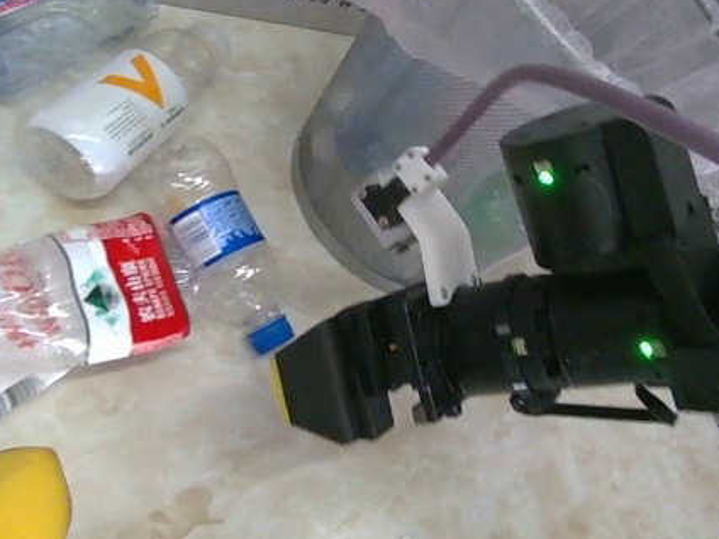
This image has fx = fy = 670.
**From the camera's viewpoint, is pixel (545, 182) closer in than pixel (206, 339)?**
yes

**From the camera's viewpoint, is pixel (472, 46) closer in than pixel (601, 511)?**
yes

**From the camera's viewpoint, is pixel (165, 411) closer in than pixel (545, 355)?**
no

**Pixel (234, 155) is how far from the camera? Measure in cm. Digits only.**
55.9

